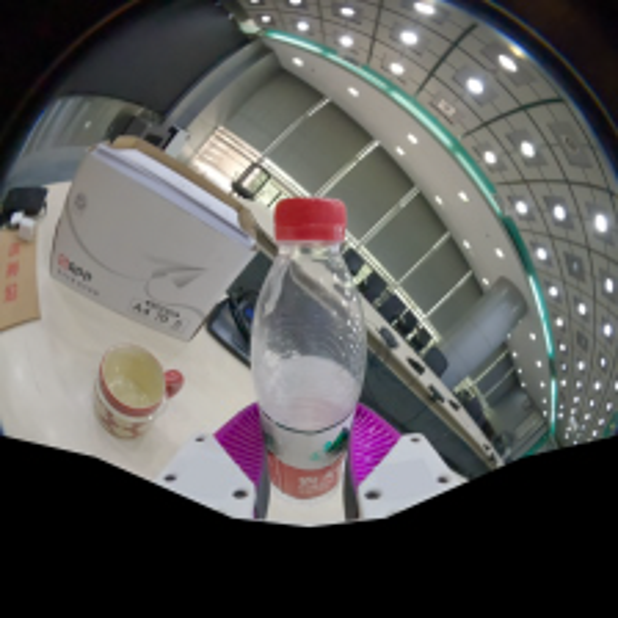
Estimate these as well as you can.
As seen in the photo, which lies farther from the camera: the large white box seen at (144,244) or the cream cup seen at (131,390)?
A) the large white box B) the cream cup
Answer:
A
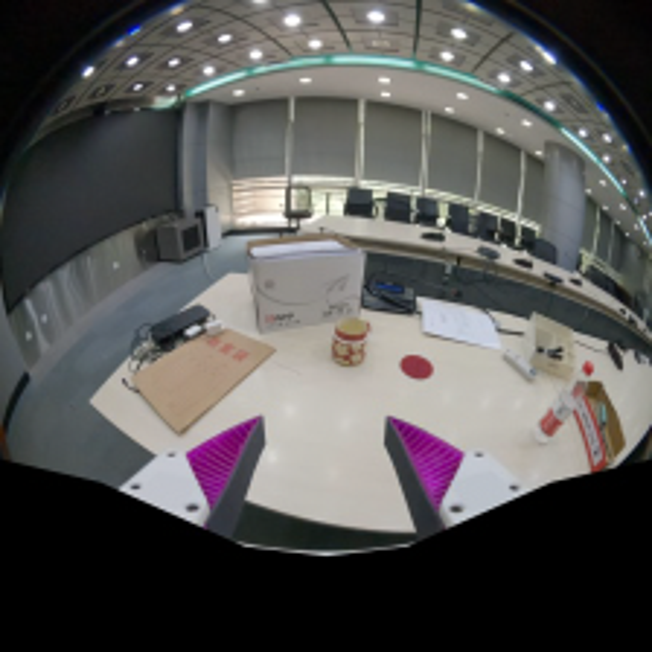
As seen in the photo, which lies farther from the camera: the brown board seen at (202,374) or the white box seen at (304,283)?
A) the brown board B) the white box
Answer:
B
